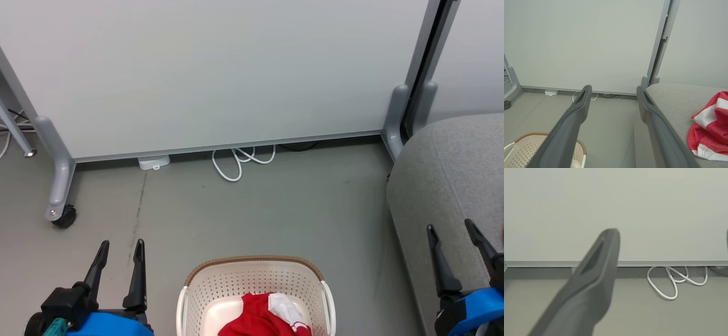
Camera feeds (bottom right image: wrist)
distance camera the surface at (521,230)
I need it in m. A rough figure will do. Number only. 0.79
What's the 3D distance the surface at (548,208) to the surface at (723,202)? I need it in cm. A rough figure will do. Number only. 46
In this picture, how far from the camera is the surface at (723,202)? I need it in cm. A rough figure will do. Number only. 71
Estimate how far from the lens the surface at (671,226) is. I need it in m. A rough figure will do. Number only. 0.76
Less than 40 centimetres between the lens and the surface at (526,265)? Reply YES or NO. NO.
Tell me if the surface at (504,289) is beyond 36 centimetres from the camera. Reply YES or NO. YES.
